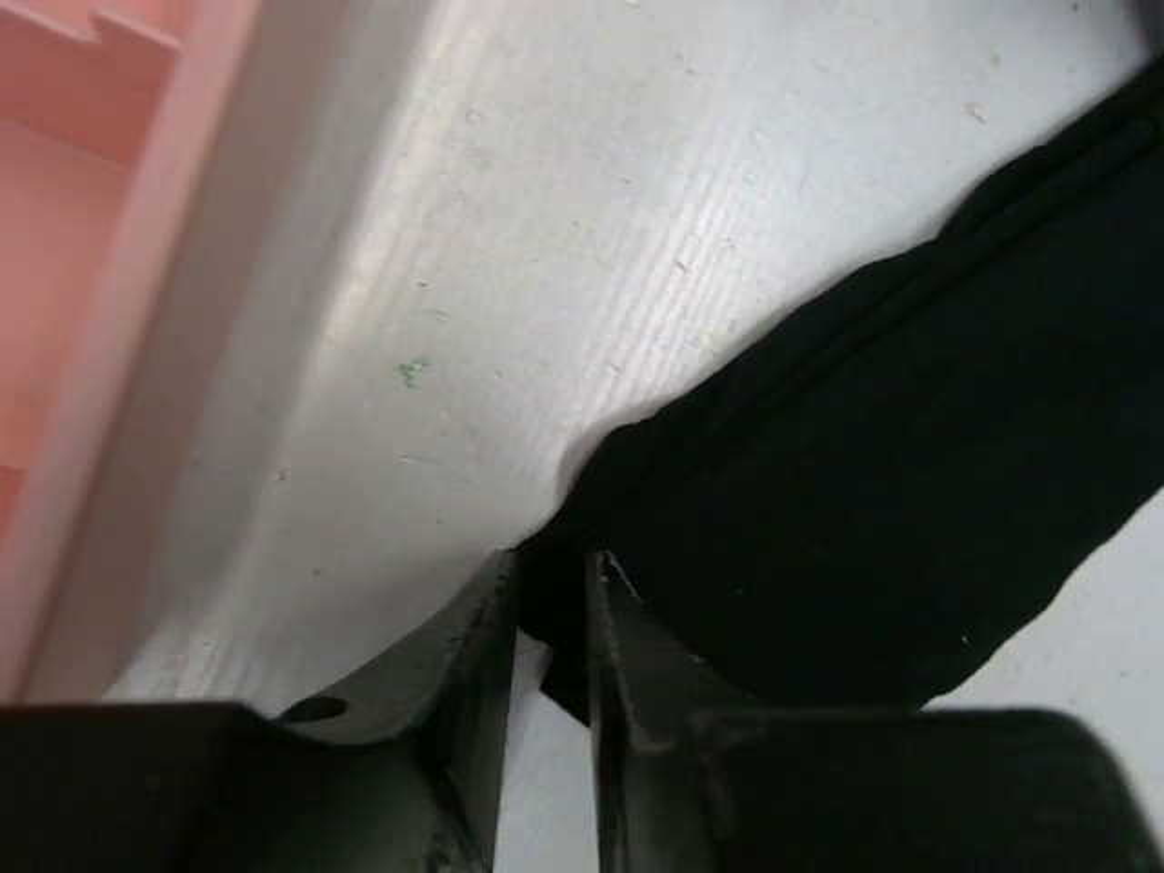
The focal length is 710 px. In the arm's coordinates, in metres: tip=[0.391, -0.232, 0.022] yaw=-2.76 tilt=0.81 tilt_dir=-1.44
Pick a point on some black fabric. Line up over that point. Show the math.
Black fabric: pixel (879, 491)
Spot straight below the gripper: (547, 551)
Offset right in the image ≈ 0.082 m
Offset up in the image ≈ 0.011 m
Image right, in the arm's axes = (cos(yaw), sin(yaw)) = (cos(-2.76), sin(-2.76)) = (-0.928, -0.372)
Image up, in the arm's axes = (-sin(yaw), cos(yaw)) = (0.372, -0.928)
Move = offset right × image right + offset up × image up = 0.082 × (-0.928, -0.372) + 0.011 × (0.372, -0.928) = (-0.072, -0.041) m
Target = tip + move = (0.391, -0.232) + (-0.072, -0.041) = (0.319, -0.273) m
Distance to move = √((-0.072)² + (-0.041)²) = 0.083 m
Lined up to begin with (within 0.02 m)? 0.083 ≥ 0.02, so no
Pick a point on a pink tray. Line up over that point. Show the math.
Pink tray: pixel (91, 246)
Spot straight below the gripper: (547, 551)
Offset right in the image ≈ -0.084 m
Offset up in the image ≈ 0.061 m
Image right, in the arm's axes = (cos(yaw), sin(yaw)) = (cos(-2.76), sin(-2.76)) = (-0.928, -0.372)
Image up, in the arm's axes = (-sin(yaw), cos(yaw)) = (0.372, -0.928)
Move = offset right × image right + offset up × image up = -0.084 × (-0.928, -0.372) + 0.061 × (0.372, -0.928) = (0.101, -0.025) m
Target = tip + move = (0.391, -0.232) + (0.101, -0.025) = (0.492, -0.257) m
Distance to move = √(0.101² + (-0.025)²) = 0.104 m
Lined up to begin with (within 0.02 m)? 0.104 ≥ 0.02, so no
